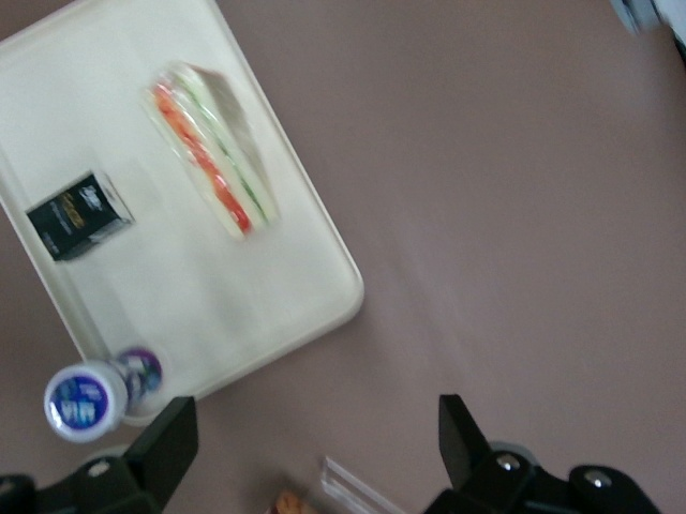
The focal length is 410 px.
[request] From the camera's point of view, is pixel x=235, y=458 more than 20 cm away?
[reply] Yes.
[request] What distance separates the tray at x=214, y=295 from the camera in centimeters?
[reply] About 38.9 cm.
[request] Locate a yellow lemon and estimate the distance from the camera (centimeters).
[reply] I can't find the yellow lemon in this picture.
